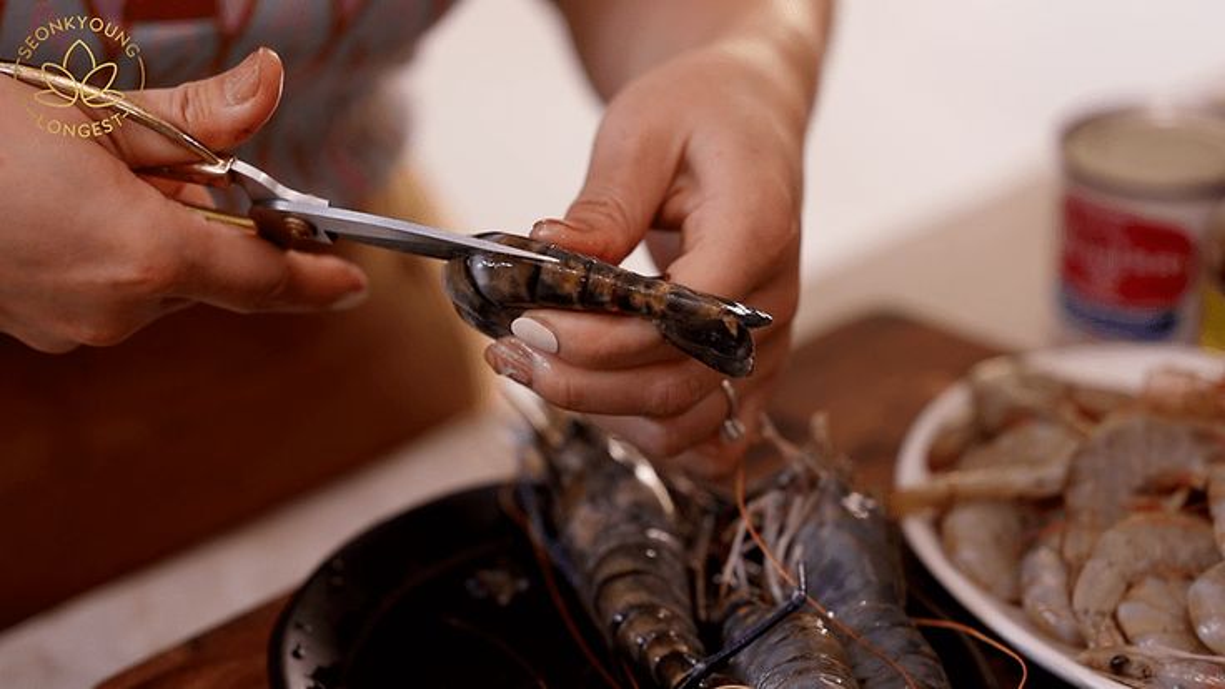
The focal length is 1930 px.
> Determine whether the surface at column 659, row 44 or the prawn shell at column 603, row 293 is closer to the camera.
The nearer one is the prawn shell at column 603, row 293.
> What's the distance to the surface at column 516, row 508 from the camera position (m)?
It's about 0.871 meters away.
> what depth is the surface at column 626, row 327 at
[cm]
Roughly 66.8 centimeters.
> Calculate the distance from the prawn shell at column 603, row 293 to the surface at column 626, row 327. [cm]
About 2.0 centimeters.
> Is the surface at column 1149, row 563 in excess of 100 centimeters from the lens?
No.
